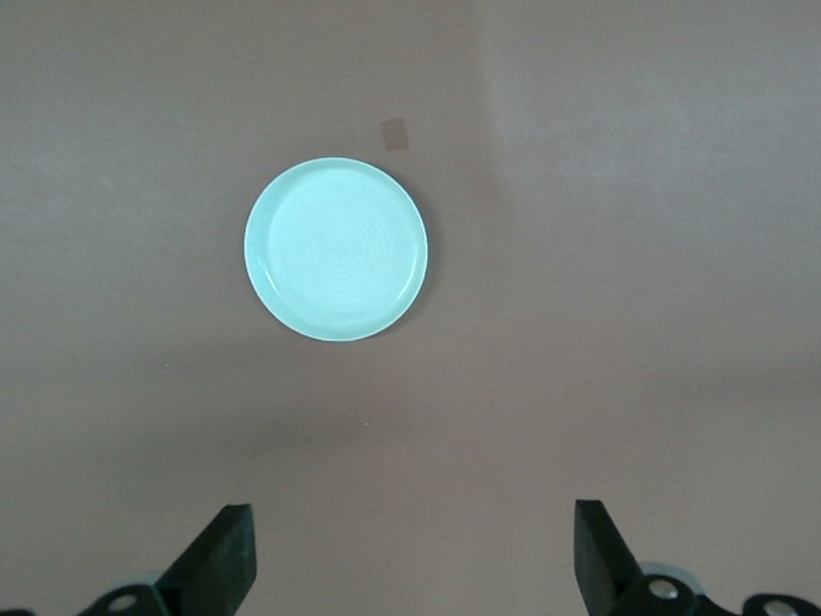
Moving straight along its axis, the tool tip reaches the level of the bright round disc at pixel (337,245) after 0.40 m.
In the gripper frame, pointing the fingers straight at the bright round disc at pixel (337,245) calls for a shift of 0.11 m left and 0.09 m up.
